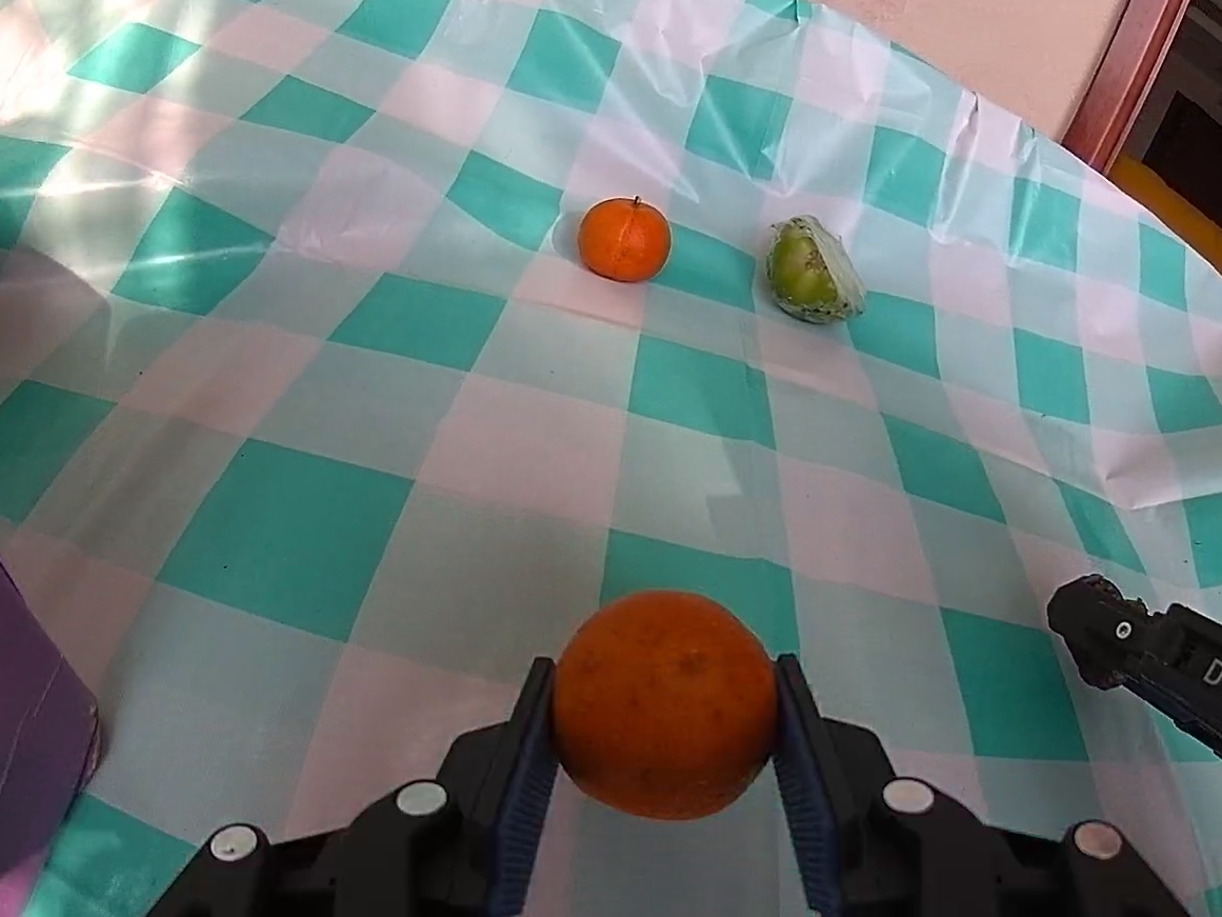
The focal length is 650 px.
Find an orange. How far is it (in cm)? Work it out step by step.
Location: (662, 686)
Edge pixels: (553, 705), (776, 705)
Apparent span = 776 - 553 = 223 px
Actual span: about 3.7 cm
Depth = focal length * actual span / apparent span = 650 * 3.7 / 223 = 10.8 cm
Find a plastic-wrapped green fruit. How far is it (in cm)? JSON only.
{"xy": [815, 282], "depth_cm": 30.4}
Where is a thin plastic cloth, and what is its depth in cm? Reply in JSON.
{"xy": [305, 430], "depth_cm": 17.4}
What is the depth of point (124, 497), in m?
0.134
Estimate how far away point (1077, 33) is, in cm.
48.2
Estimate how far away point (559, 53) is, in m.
0.304
